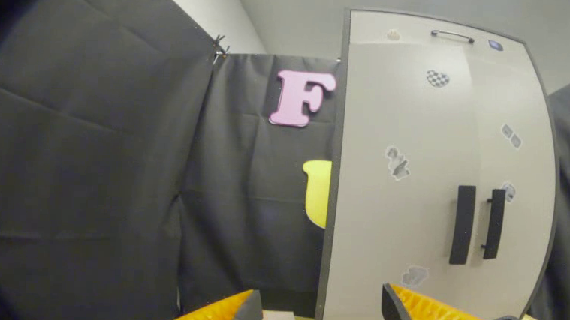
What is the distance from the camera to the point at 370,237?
392 millimetres

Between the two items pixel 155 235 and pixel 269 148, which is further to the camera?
pixel 269 148

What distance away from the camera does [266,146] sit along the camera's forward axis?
1029 millimetres

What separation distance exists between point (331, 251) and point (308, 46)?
106.83 inches

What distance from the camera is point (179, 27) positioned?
876 millimetres

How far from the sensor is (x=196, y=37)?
100.6 cm

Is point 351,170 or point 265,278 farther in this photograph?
point 265,278

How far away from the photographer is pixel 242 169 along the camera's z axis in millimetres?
988

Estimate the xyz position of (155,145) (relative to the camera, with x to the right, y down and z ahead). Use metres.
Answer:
(-0.496, -0.066, 0.819)

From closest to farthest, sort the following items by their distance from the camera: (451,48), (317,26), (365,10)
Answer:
(451,48)
(365,10)
(317,26)

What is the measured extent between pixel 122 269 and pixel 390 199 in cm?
83.7

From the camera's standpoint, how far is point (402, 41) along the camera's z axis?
1.469 feet

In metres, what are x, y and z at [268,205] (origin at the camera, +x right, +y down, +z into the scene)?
(-0.069, 0.207, 0.944)

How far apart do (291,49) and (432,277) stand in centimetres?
289.9

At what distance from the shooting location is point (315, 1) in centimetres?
175.8

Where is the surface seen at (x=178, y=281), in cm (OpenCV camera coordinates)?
(-47.3, 57.1, 82.8)

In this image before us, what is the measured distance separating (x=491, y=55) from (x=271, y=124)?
35.29 inches

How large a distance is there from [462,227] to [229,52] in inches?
55.20

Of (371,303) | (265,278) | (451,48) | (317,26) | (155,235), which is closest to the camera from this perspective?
(371,303)

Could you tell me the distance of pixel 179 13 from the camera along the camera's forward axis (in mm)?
854

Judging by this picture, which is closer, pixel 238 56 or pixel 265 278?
pixel 265 278

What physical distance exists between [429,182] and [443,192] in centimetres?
3.5

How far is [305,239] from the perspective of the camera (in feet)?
2.932
